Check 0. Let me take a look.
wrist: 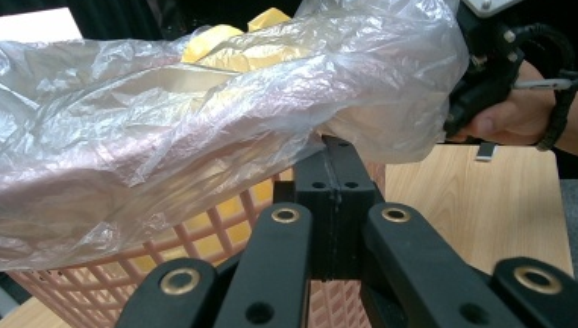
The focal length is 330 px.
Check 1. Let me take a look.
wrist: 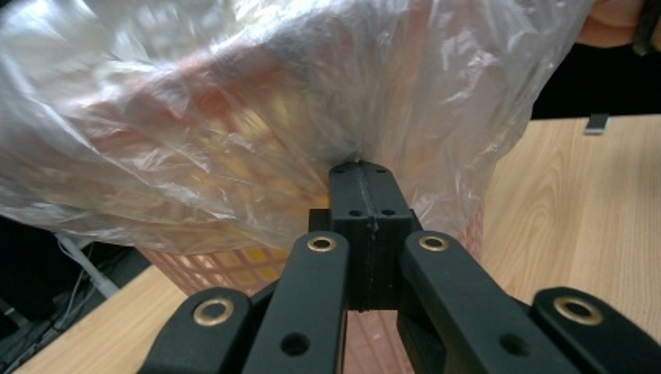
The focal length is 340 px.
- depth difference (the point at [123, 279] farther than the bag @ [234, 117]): 157.8 cm
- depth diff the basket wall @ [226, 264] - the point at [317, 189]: 4.1 cm
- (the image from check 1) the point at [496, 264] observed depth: 32.3 cm
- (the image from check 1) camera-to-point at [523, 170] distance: 43.9 cm
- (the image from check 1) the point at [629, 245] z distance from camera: 29.6 cm
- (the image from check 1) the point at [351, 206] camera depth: 9.0 cm
